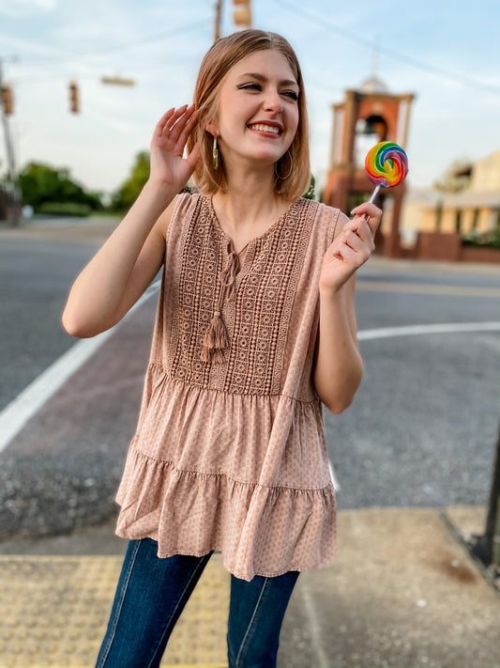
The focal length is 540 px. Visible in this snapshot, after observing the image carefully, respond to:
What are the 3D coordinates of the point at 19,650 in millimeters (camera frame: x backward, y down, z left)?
(-2047, 1208, 882)

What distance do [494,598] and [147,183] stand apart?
7.99 ft

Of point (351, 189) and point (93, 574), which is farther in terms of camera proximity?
point (351, 189)

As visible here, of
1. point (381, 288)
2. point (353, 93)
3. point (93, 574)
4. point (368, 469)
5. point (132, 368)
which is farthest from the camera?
point (353, 93)

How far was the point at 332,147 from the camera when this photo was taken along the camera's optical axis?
752 inches

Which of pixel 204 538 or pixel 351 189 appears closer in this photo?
pixel 204 538

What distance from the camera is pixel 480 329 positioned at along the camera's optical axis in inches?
325

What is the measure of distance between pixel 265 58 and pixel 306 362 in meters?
0.73

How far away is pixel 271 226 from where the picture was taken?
4.50 ft

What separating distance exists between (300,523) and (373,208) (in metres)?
0.79

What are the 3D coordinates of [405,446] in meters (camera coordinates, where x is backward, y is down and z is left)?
(-4.09, 0.86, -1.19)

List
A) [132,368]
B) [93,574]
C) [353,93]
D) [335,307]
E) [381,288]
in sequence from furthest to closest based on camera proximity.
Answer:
1. [353,93]
2. [381,288]
3. [132,368]
4. [93,574]
5. [335,307]

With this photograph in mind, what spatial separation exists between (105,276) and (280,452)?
1.90ft

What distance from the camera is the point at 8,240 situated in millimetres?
21297

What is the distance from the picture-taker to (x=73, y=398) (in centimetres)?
459

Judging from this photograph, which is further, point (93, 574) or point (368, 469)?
point (368, 469)

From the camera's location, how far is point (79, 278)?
127 cm

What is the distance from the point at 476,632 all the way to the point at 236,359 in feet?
6.04

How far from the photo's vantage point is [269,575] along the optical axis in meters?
1.32

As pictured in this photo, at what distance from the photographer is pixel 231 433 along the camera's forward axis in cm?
133

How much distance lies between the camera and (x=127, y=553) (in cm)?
144

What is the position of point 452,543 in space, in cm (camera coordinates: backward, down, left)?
(-288, 112, -109)

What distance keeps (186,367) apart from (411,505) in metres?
2.48
